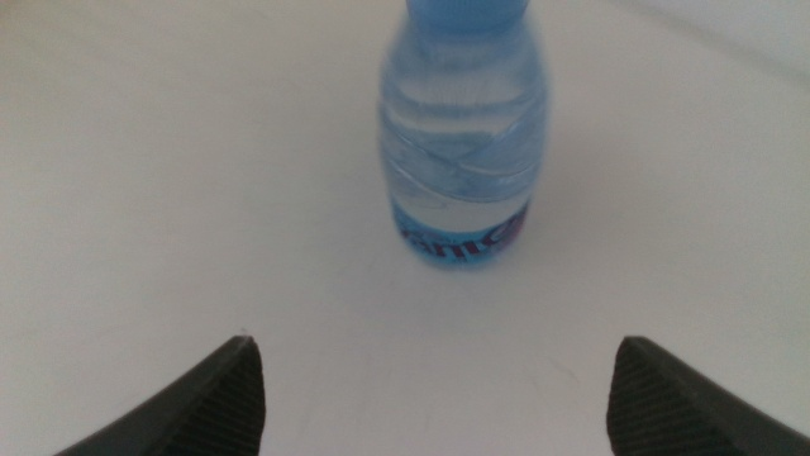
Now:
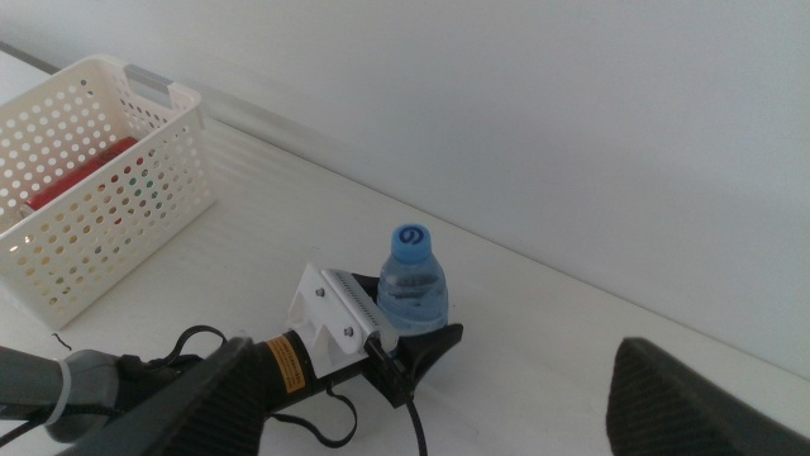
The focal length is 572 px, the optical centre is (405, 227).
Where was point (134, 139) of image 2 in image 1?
out of view
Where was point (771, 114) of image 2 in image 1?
out of view
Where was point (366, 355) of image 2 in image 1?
moved
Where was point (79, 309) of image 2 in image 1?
out of view
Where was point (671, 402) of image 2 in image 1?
on the gripper
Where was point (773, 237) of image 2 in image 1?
out of view
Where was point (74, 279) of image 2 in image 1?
out of view
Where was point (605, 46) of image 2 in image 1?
out of view
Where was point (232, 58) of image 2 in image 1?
out of view
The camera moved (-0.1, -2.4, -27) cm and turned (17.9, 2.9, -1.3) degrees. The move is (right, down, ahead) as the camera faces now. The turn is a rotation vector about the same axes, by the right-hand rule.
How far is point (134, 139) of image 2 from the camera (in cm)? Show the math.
Match in image 1: out of view, so can't triangulate
Depth ~ 74.8 cm
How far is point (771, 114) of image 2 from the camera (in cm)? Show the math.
Match in image 1: out of view, so can't triangulate
Depth ~ 40.5 cm
